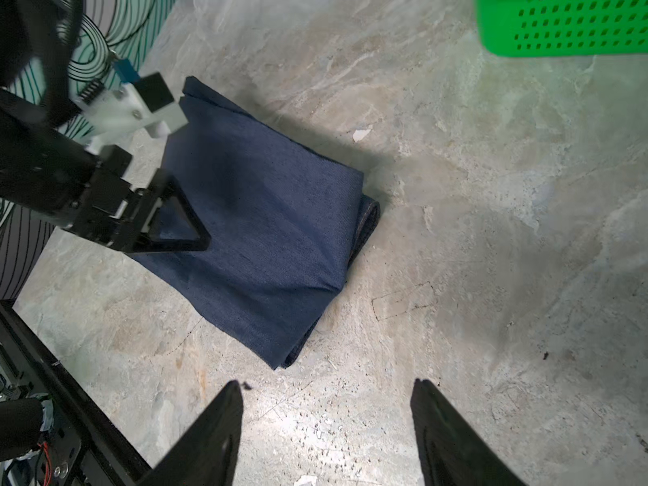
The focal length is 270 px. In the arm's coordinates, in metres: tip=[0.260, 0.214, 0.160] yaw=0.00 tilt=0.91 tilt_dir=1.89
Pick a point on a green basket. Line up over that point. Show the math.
Green basket: pixel (583, 29)
Going straight down, the gripper lands at: (391, 370)
Error right in the image: about 0.177 m
Error up in the image: about 0.231 m
Image right, in the arm's axes = (cos(yaw), sin(yaw)) = (cos(0.00), sin(0.00)) = (1.000, 0.000)
Image up, in the arm's axes = (-sin(yaw), cos(yaw)) = (0.000, 1.000)
Move = error right * image right + error up * image up = 0.177 * (1.000, 0.000) + 0.231 * (0.000, 1.000) = (0.177, 0.231) m
New position = tip + move = (0.260, 0.214) + (0.177, 0.231) = (0.437, 0.445) m
Length of the move = sqrt(0.177^2 + 0.231^2) = 0.291 m
Already lined up (within 0.02 m)? 0.291 >= 0.02, so no
